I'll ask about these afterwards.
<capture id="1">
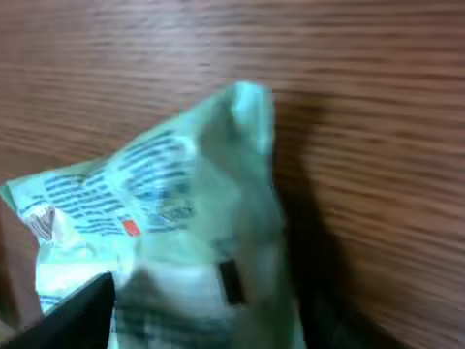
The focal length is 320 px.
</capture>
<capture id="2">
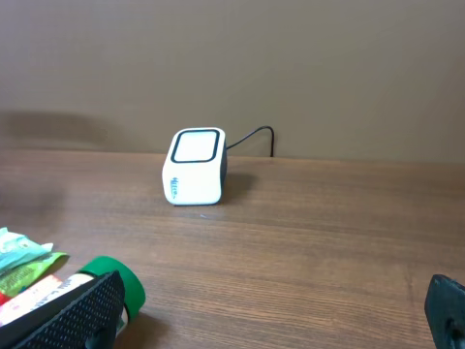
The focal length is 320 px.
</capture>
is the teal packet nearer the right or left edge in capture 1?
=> Left
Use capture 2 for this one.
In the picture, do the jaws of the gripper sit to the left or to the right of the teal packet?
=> Right
